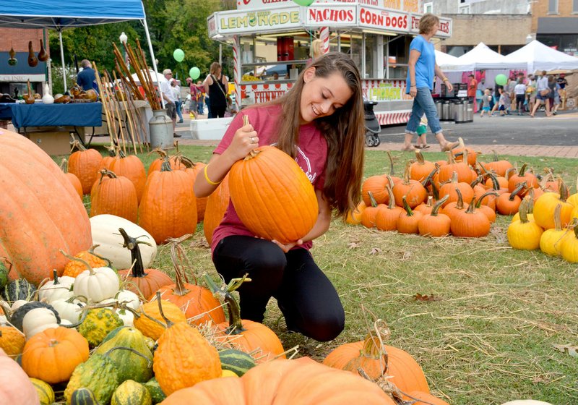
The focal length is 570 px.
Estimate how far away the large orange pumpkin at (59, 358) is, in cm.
148.9
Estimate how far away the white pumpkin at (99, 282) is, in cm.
202.9
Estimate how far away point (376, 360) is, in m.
1.949
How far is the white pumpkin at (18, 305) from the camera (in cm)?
183.4
